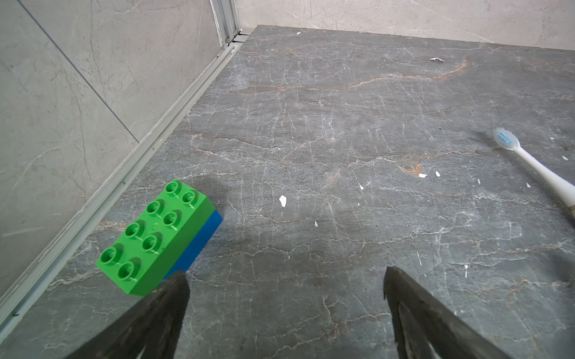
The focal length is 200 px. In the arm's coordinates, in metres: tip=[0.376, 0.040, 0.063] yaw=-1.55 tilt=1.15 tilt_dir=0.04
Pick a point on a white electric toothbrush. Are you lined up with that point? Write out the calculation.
White electric toothbrush: at (504, 136)
Where the gripper would land, going straight down: (290, 302)
Offset right in the image ≈ 0.199 m
Offset up in the image ≈ 0.118 m
Image right, in the arm's axes = (cos(yaw), sin(yaw)) = (cos(-1.55), sin(-1.55)) = (0.021, -1.000)
Image up, in the arm's axes = (-sin(yaw), cos(yaw)) = (1.000, 0.021)
Move = offset right × image right + offset up × image up = 0.199 × (0.021, -1.000) + 0.118 × (1.000, 0.021) = (0.122, -0.197) m
Goal = tip + move = (0.376, 0.040) + (0.122, -0.197) = (0.498, -0.157) m
Length of the move = √(0.122² + (-0.197)²) = 0.232 m
Lined up (within 0.02 m)? 0.232 ≥ 0.02, so no
